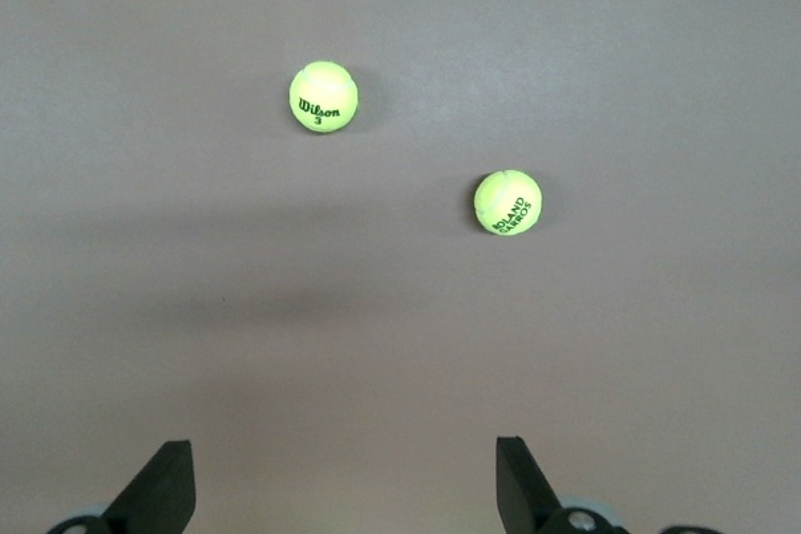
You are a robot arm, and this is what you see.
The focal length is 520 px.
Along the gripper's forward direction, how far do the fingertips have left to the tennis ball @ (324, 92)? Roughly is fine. 35 centimetres
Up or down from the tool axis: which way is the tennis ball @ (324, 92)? up
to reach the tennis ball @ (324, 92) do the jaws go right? no
